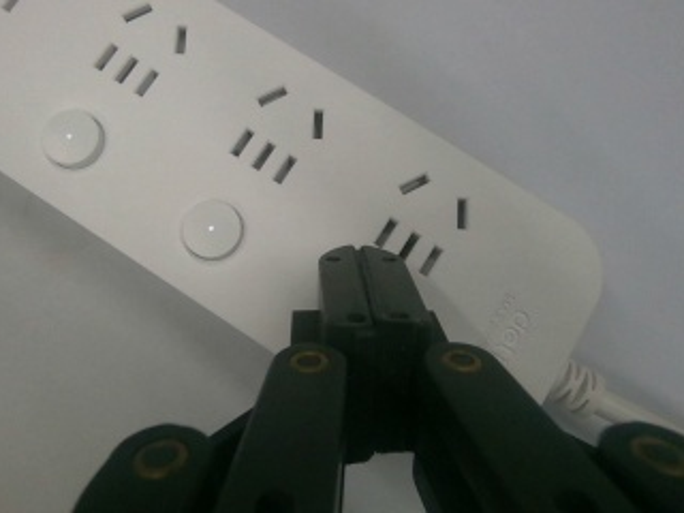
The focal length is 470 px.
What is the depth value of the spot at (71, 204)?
approx. 10.9 centimeters
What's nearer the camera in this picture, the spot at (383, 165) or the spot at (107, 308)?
the spot at (383, 165)
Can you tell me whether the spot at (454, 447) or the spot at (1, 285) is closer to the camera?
the spot at (454, 447)
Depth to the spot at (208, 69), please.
approx. 11.5 centimeters
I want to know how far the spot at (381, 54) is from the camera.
approx. 15.3 centimeters
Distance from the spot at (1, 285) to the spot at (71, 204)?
approx. 5.1 centimeters
